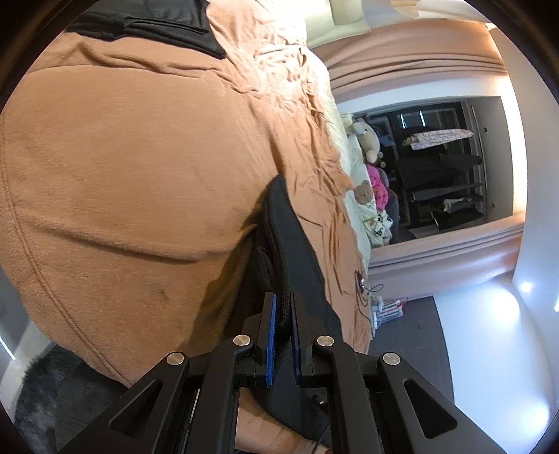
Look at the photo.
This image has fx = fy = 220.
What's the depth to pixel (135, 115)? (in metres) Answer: It's roughly 0.124 m from the lens.
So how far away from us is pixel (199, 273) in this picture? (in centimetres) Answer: I'd estimate 16.8 cm.
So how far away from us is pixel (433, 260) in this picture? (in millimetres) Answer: Roughly 1595 mm.
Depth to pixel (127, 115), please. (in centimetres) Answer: Depth: 11.6 cm.
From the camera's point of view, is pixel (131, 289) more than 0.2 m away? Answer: Nope.
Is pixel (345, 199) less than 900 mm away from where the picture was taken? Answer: Nope.
